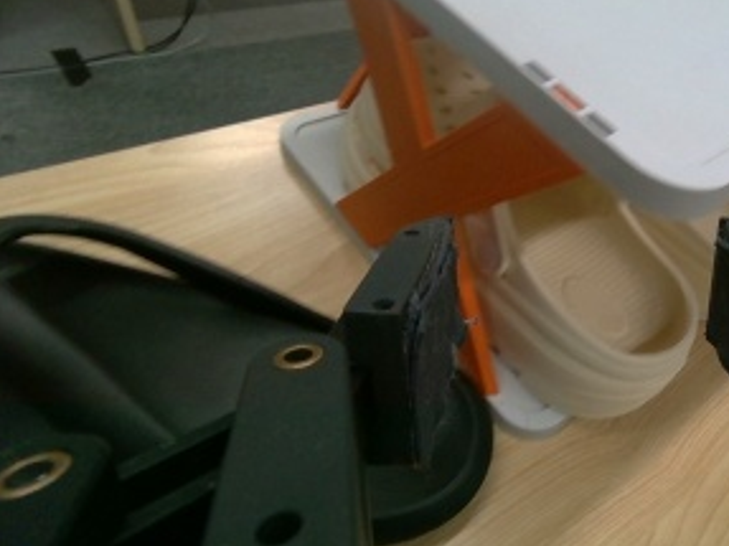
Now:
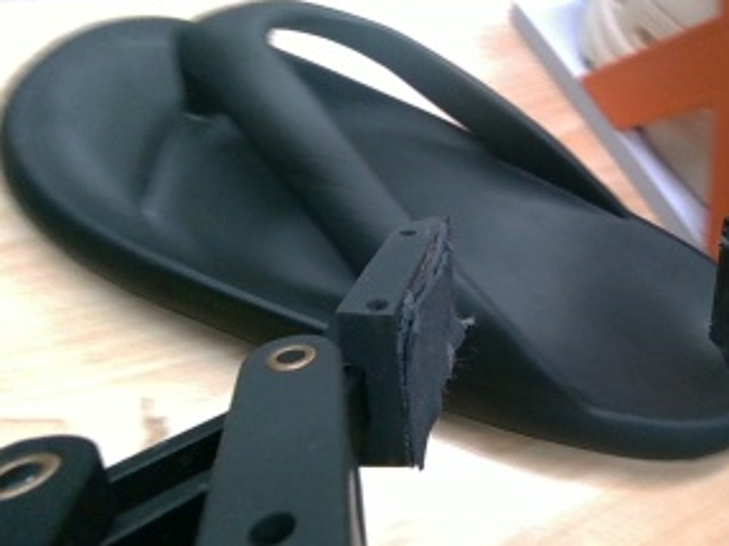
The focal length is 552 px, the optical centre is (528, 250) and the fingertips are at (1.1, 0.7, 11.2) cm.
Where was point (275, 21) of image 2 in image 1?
[19, 232]
